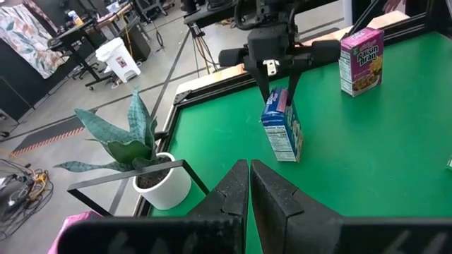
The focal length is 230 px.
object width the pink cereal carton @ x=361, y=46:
8.7 centimetres
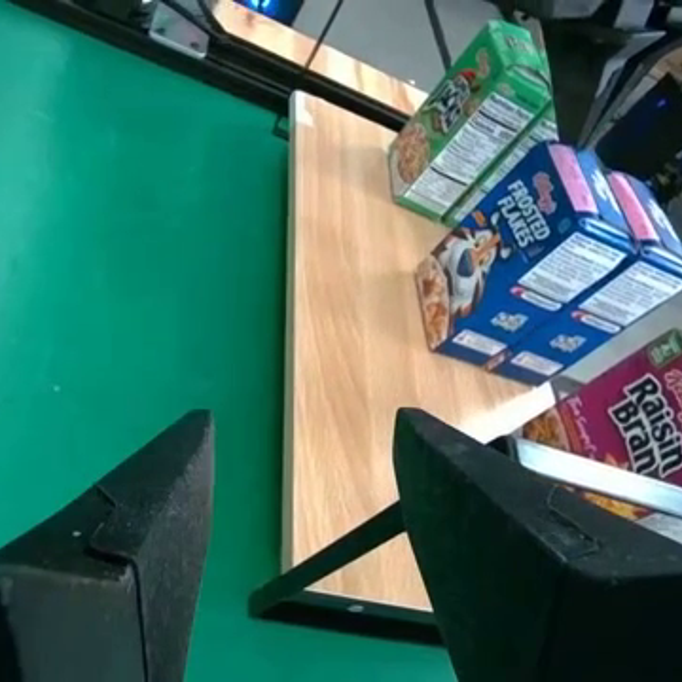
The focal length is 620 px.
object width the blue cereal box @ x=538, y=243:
7.8 centimetres
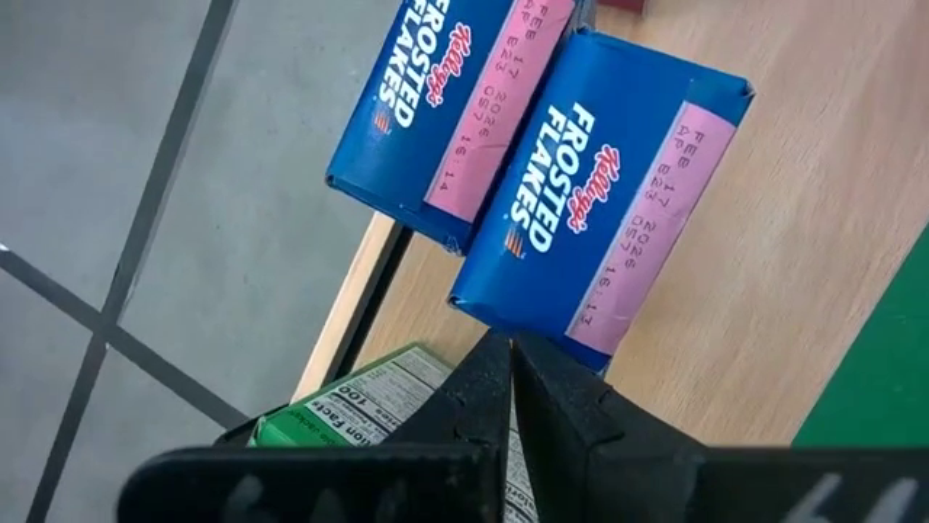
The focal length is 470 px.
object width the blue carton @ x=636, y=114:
3.8 centimetres
